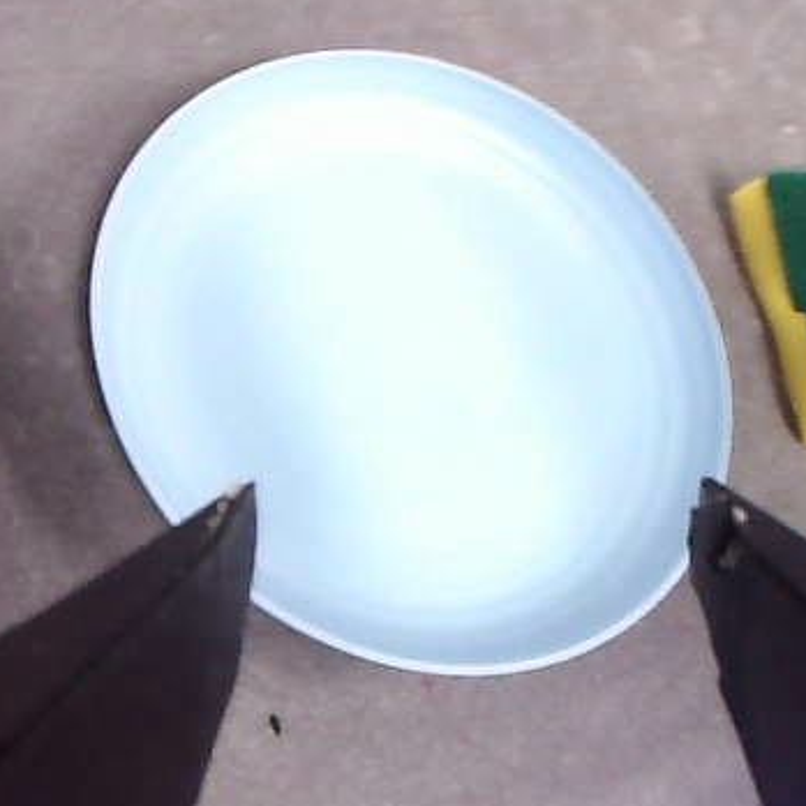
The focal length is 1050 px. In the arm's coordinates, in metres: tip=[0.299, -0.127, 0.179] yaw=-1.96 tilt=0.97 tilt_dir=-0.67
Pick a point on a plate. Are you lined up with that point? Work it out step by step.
Plate: pixel (409, 356)
Spot straight below the gripper: (225, 744)
Error right in the picture ≈ 0.042 m
Error up in the picture ≈ 0.118 m
Picture right, in the arm's axes = (cos(yaw), sin(yaw)) = (cos(-1.96), sin(-1.96)) = (-0.379, -0.925)
Picture up, in the arm's axes = (-sin(yaw), cos(yaw)) = (0.925, -0.379)
Move = error right * picture right + error up * picture up = 0.042 * (-0.379, -0.925) + 0.118 * (0.925, -0.379) = (0.093, -0.084) m
New position = tip + move = (0.299, -0.127) + (0.093, -0.084) = (0.392, -0.211) m
Distance to move = sqrt(0.093^2 + (-0.084)^2) = 0.125 m
Lined up (within 0.02 m)? 0.125 >= 0.02, so no
